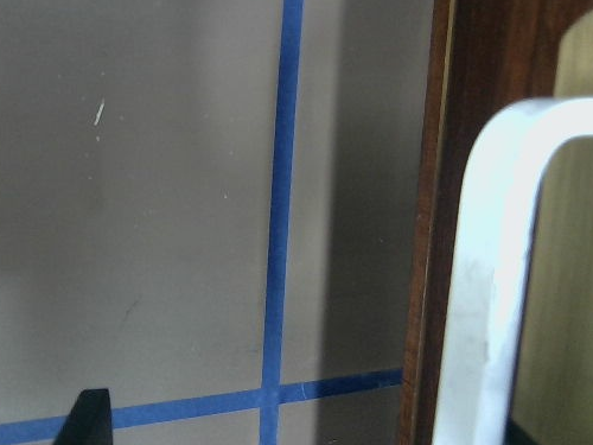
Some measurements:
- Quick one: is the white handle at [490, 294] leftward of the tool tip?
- No
